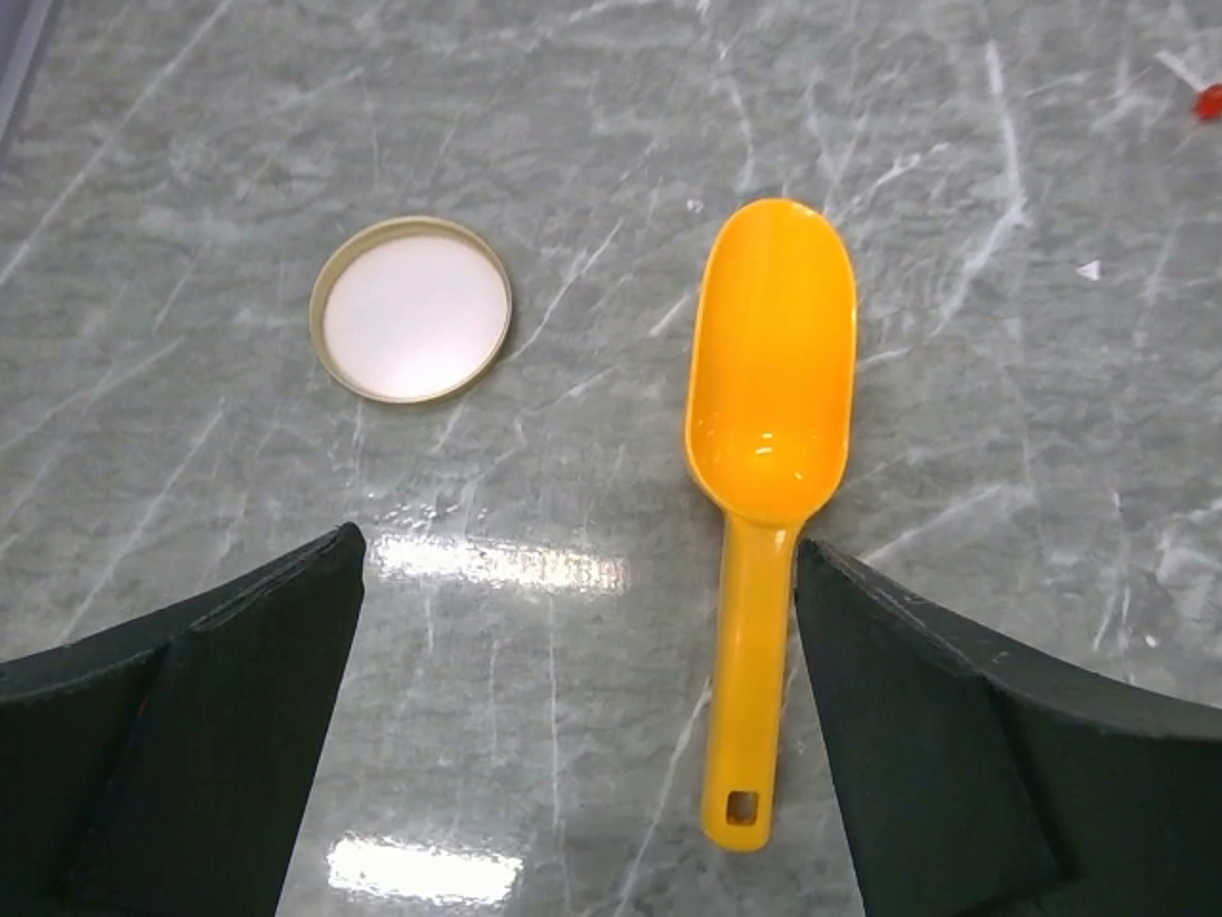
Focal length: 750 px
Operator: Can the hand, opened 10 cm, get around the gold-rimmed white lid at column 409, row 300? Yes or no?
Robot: Yes
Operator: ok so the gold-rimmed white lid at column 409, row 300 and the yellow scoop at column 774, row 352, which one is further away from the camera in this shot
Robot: The gold-rimmed white lid
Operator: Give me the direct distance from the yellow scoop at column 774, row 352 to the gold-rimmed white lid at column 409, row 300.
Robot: About 0.157 m
